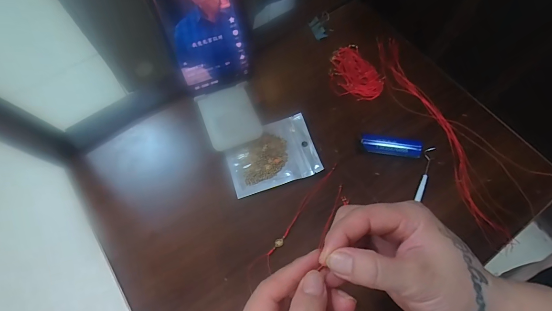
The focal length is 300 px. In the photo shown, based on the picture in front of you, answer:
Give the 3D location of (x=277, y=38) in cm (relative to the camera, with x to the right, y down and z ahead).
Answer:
(0.2, -18.5, 48.4)

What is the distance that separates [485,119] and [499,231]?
14.1 cm

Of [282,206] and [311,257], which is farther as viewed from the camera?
[282,206]

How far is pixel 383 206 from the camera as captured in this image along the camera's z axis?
21.9 centimetres

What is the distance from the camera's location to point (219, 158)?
0.375 meters

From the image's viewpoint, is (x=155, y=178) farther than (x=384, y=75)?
No

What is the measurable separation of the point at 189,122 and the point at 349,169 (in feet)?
0.690

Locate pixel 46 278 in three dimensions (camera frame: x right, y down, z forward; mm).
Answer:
(-518, 276, 687)

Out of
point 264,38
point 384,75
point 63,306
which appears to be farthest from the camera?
point 63,306

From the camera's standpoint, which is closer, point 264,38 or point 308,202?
point 308,202

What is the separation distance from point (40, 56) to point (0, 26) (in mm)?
79

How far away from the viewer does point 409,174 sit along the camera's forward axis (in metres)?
0.366

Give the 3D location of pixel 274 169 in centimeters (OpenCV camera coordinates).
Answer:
(-0.2, 1.6, 36.9)

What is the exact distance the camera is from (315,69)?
43.0cm

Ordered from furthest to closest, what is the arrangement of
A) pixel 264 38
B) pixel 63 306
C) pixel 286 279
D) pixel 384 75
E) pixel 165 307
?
1. pixel 63 306
2. pixel 264 38
3. pixel 384 75
4. pixel 165 307
5. pixel 286 279

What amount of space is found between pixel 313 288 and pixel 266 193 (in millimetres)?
173

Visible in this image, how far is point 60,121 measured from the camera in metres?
0.691

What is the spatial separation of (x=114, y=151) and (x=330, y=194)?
272mm

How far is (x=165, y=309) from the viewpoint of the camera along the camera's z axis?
1.012 feet

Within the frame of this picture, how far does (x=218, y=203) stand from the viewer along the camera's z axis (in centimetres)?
35.6

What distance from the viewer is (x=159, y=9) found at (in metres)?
0.297

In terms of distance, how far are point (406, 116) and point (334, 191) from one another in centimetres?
14.1

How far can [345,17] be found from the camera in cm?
45.8
